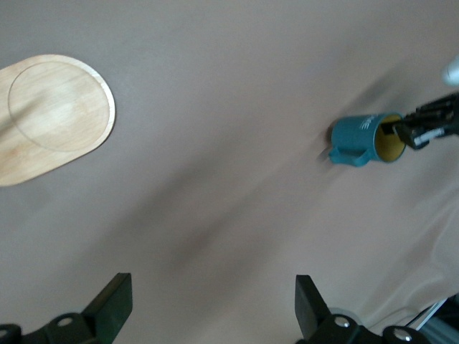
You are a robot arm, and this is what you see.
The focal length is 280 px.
Guess how far the cup located at 359,139 is from the lens.
[A] 10.8 inches [B] 6.5 inches [C] 3.9 inches [D] 17.9 inches
[D]

Which way should I jog the tool to line it up with the cup located at 359,139, left or right?
[A] left [B] right
[B]

Does the end effector have to travel left to line up with the handle located at 359,159?
[A] Yes [B] No
[B]

Along the gripper's pointing direction, how far is the fingertip plane from the handle located at 359,159?
[A] 11.7 inches [B] 2.8 inches [C] 4.5 inches [D] 7.3 inches
[A]

